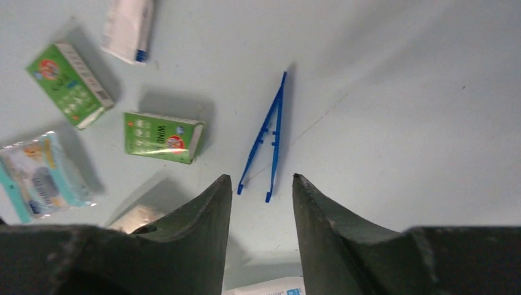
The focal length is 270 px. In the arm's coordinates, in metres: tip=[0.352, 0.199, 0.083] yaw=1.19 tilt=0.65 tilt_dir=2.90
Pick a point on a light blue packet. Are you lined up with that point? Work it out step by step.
Light blue packet: pixel (42, 182)
Where the gripper would land, going straight down: (270, 148)
Error right in the image: about -0.211 m
Error up in the image: about -0.037 m
Image right, in the arm's axes = (cos(yaw), sin(yaw)) = (cos(1.19), sin(1.19)) = (0.372, 0.928)
Image up, in the arm's axes = (-sin(yaw), cos(yaw)) = (-0.928, 0.372)
Move = error right * image right + error up * image up = -0.211 * (0.372, 0.928) + (-0.037) * (-0.928, 0.372) = (-0.044, -0.210) m
Goal = tip + move = (0.352, 0.199) + (-0.044, -0.210) = (0.308, -0.011) m
Length of the move = sqrt((-0.044)^2 + (-0.210)^2) = 0.215 m
Lined up (within 0.02 m)? 0.215 >= 0.02, so no
